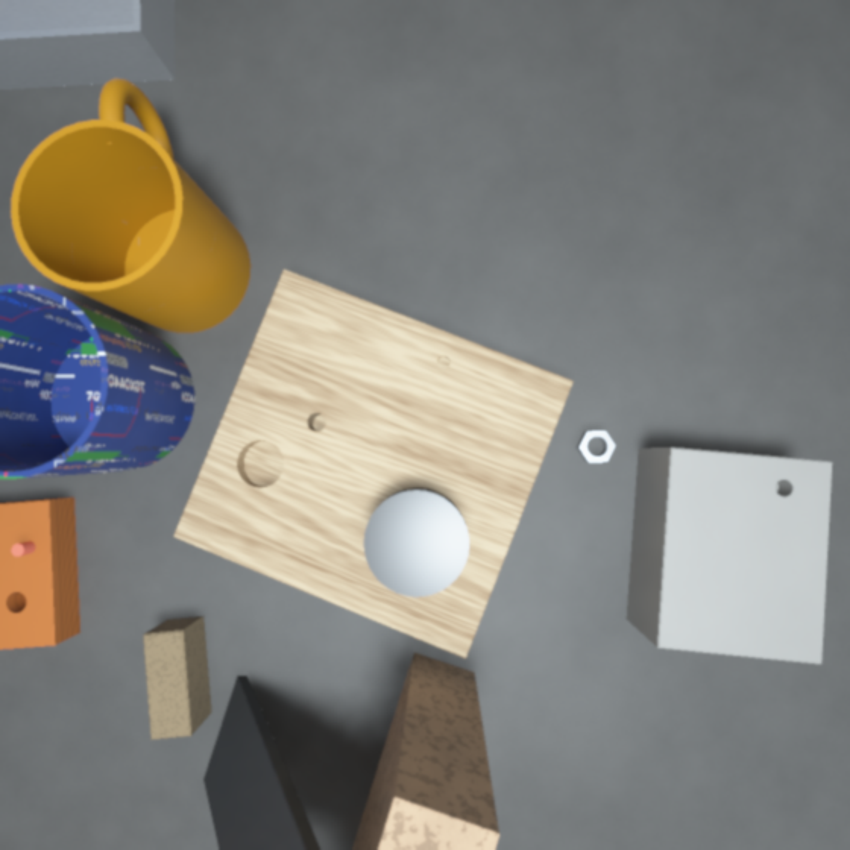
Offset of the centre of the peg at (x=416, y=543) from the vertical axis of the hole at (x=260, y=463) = 3.5 in
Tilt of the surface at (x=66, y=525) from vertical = 0°
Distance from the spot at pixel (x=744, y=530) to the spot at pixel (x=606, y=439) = 2.9 in
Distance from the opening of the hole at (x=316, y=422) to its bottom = 0.5 in
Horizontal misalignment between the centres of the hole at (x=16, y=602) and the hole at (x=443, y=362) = 9.8 in
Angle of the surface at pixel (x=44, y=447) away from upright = 1°
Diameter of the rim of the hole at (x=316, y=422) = 0.4 in
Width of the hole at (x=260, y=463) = 1.0 in
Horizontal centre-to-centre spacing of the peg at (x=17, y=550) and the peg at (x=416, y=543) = 7.8 in
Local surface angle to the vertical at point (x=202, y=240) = 0°
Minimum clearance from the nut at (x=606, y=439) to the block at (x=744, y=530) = 0.6 in
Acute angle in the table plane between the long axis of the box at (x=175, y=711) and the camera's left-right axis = 84°
